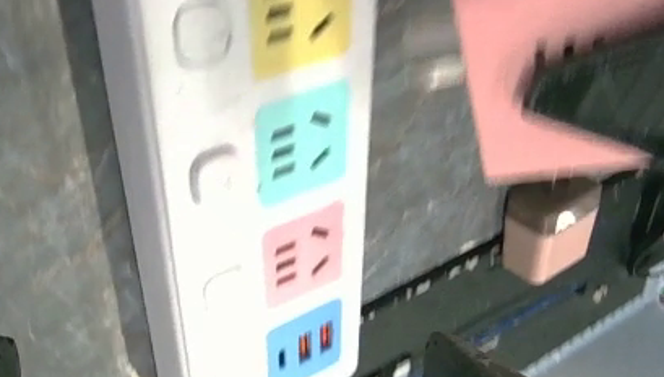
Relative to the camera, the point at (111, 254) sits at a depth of 0.224 m.
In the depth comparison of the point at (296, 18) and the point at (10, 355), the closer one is the point at (10, 355).
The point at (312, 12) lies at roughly 0.199 m from the camera.
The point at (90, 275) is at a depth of 0.222 m.
